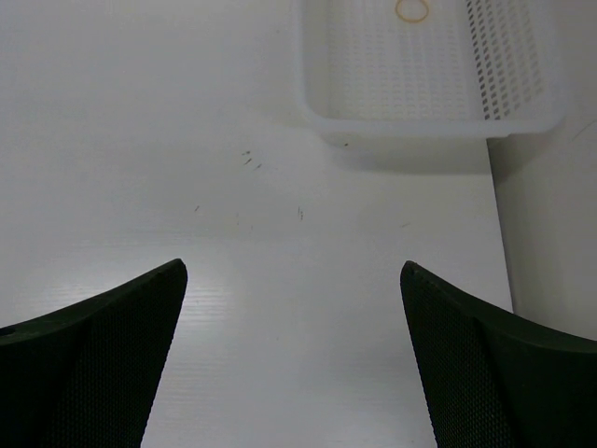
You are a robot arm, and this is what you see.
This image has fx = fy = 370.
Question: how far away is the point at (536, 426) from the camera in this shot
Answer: about 6.4 centimeters

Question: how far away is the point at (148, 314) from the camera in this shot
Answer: about 11.4 centimeters

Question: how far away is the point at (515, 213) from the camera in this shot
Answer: about 44.8 centimeters

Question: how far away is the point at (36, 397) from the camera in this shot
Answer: about 6.8 centimeters

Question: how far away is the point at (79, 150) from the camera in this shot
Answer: about 43.2 centimeters

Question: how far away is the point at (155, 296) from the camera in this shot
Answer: about 11.9 centimeters

